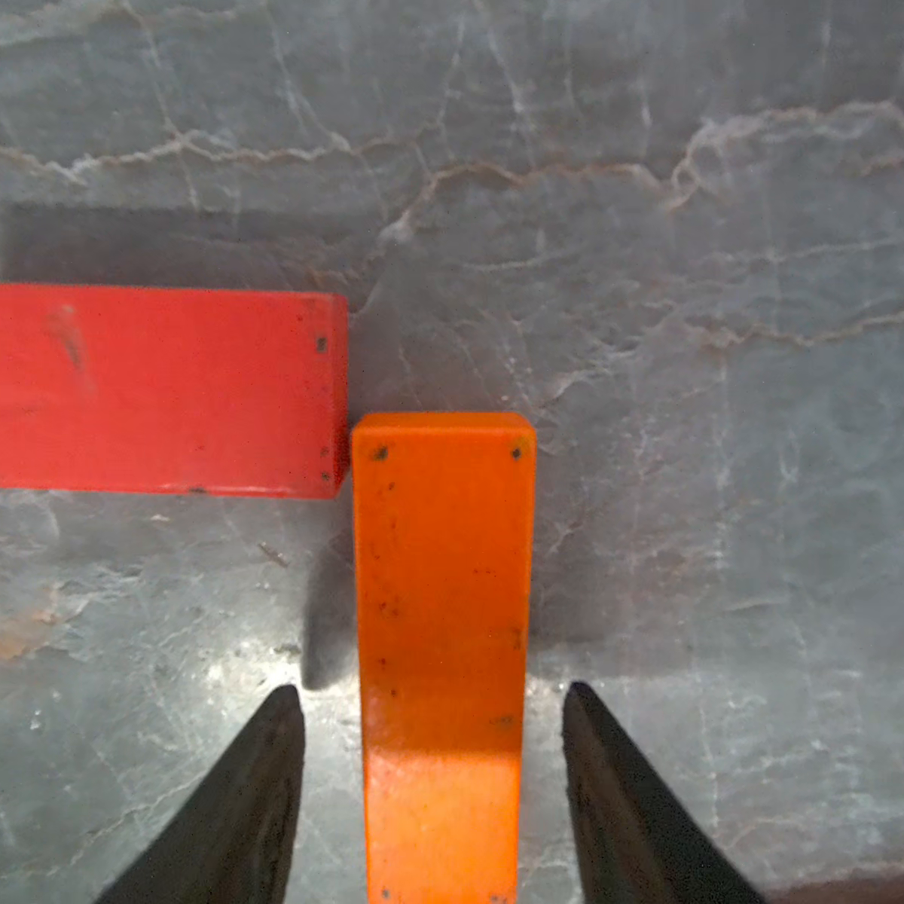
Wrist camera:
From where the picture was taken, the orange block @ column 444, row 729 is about eight centimetres away.
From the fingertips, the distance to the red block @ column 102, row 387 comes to eight centimetres.
